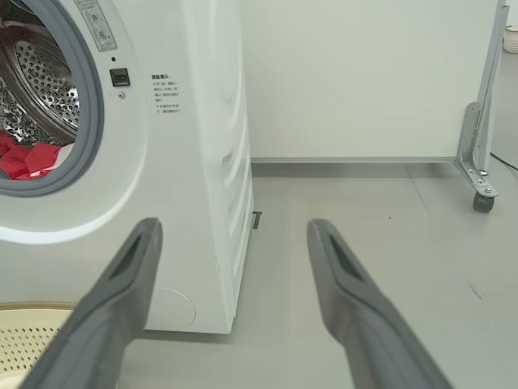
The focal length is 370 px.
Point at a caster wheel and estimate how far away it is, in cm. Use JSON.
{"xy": [481, 200], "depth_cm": 96.3}
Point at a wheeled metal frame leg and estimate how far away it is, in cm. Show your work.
Position in the image: (471, 172)
Endpoints: (464, 113), (482, 211)
Span in the image = √((482 − 464)² + (211 − 113)²) = 100 px
Physical span ≈ 28.3 cm
Depth = focal length × physical span / span in the image = 370 × 28.3 / 100 = 104.7 cm
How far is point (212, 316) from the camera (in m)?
0.669
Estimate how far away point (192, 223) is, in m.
0.558
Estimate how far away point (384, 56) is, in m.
0.982
